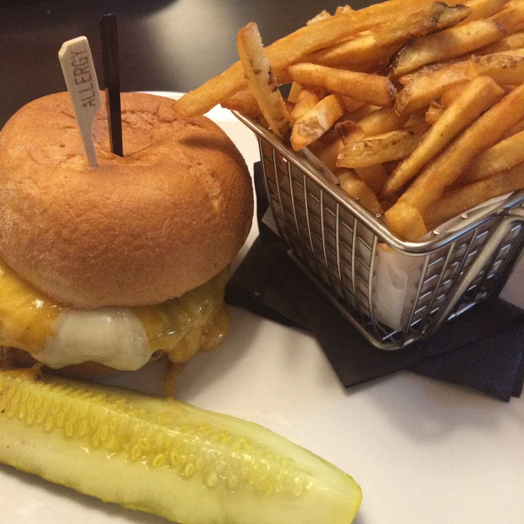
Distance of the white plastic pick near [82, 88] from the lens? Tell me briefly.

12.5 inches, roughly.

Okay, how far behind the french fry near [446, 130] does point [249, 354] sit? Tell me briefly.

3.2 inches more distance.

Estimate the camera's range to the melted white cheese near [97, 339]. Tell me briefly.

Its depth is about 13.3 inches.

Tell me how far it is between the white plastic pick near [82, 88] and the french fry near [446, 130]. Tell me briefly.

It's about 5.9 inches.

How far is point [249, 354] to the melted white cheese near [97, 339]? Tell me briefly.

That's roughly 3.2 inches.

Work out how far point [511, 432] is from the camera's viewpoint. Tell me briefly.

Approximately 13.7 inches.

